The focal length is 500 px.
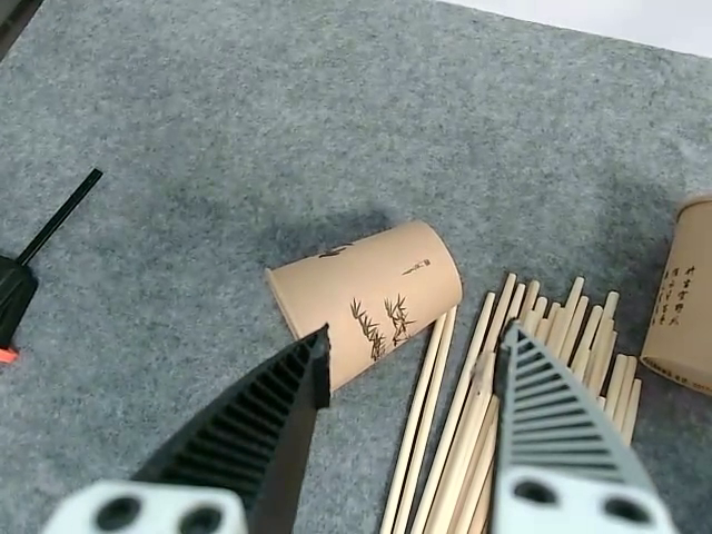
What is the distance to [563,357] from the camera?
0.914 feet

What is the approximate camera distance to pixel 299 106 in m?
0.35

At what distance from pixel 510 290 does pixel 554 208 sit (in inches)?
2.48

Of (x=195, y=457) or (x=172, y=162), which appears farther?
(x=172, y=162)

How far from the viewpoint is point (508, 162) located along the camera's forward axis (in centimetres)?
32.6

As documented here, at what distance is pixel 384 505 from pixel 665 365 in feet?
0.53

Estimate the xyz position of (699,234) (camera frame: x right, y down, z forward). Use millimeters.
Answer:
(173, -16, 253)

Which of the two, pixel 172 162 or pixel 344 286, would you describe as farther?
pixel 172 162

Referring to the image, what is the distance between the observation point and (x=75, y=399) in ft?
0.98

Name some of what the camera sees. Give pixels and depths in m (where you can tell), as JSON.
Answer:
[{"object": "cup", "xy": [368, 294], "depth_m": 0.241}, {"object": "black cable tie", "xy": [55, 223]}]

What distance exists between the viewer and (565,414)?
3.63 inches

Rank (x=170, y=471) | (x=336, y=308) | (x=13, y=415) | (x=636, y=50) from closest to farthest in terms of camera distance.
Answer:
(x=170, y=471) → (x=336, y=308) → (x=13, y=415) → (x=636, y=50)

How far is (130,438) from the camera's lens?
0.29 metres

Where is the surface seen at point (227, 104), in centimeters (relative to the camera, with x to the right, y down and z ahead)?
(-9.2, -11.6, 36.1)

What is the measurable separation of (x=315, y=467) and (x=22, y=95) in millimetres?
347

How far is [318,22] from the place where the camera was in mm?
378

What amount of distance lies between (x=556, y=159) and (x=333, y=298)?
18.5 cm

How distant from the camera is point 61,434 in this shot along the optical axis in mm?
292
